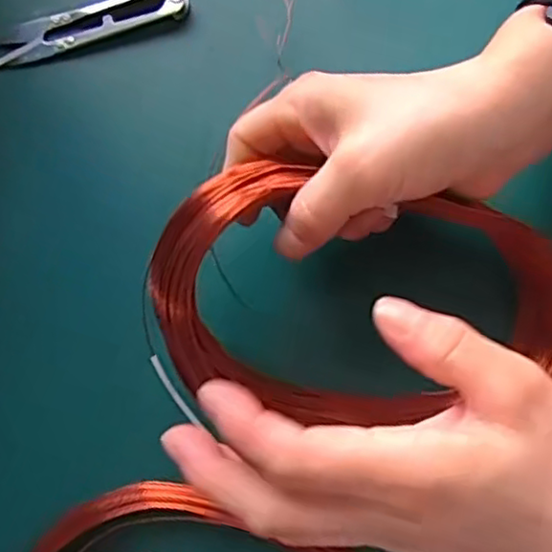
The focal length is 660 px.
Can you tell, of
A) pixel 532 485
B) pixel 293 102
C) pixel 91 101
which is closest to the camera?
pixel 532 485

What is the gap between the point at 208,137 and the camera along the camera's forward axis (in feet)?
1.209

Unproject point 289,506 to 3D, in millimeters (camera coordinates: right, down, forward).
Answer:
(6, 70, 215)

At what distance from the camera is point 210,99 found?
14.26 inches

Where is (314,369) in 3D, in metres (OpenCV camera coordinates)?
(0.019, 0.041, 0.302)

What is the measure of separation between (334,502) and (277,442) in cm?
2.6

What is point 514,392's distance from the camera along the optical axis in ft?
0.650

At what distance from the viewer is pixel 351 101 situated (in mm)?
237

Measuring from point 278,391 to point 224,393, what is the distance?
0.060 m

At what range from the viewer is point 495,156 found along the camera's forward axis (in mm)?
229

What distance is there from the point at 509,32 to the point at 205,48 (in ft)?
0.568

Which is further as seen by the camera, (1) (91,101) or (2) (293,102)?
(1) (91,101)

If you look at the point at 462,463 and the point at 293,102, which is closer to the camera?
the point at 462,463

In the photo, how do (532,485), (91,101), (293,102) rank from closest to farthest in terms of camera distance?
(532,485), (293,102), (91,101)

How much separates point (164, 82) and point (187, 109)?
0.060ft

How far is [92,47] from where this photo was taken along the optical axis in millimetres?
344

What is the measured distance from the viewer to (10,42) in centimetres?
35.3

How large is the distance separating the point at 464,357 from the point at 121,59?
242 millimetres

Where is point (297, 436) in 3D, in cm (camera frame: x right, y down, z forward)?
(0.8, 4.8, 20.8)

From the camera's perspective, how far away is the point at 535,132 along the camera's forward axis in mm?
231

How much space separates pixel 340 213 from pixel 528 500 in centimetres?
11.1

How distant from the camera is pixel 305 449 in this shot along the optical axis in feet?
0.673

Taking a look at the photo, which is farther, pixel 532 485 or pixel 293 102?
pixel 293 102
